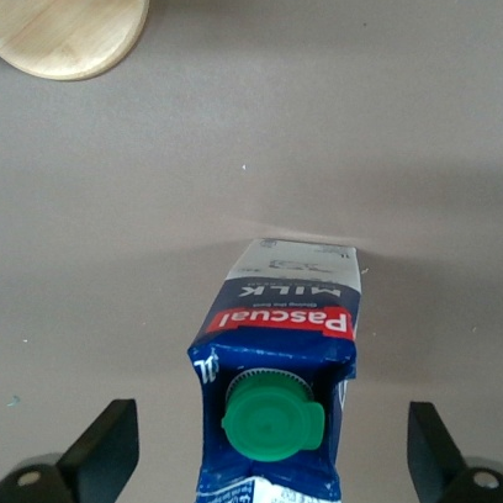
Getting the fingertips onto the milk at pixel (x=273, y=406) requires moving 0 mm right, 9 mm up and 1 mm forward.
